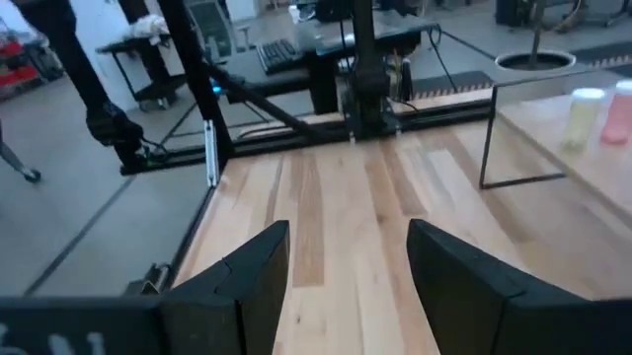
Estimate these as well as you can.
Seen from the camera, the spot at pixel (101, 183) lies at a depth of 293 cm.
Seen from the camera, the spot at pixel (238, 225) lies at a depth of 59 cm.
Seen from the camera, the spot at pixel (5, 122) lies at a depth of 490 cm.
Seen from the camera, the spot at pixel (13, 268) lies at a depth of 212 cm.
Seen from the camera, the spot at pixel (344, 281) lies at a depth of 44 cm.
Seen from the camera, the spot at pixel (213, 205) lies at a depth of 66 cm.
